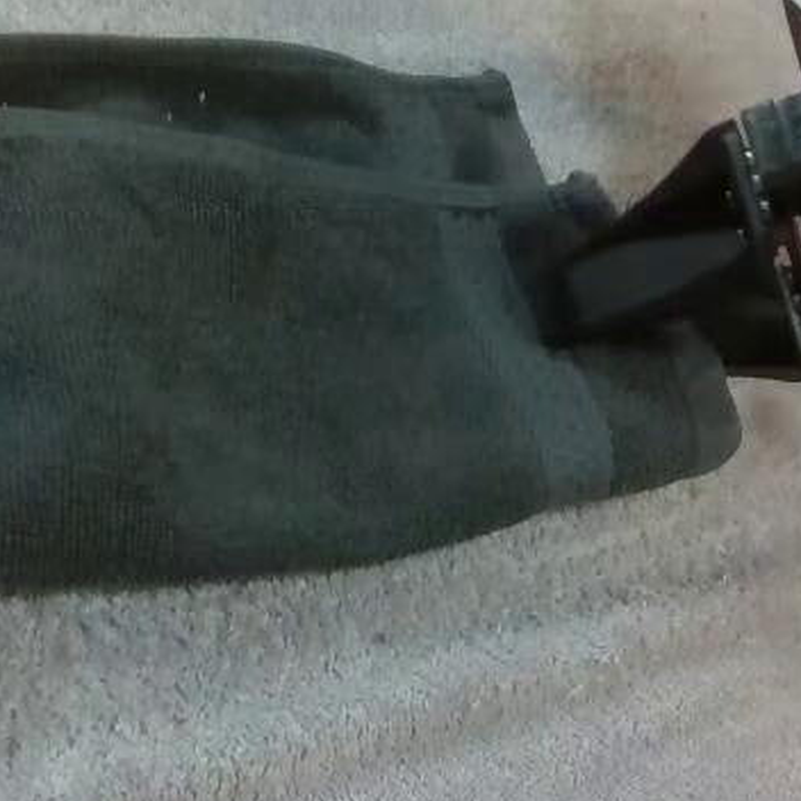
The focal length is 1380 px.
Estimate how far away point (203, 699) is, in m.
0.349
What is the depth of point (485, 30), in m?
0.500
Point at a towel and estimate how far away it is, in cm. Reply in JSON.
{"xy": [83, 310], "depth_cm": 34.9}
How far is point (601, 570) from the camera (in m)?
0.450
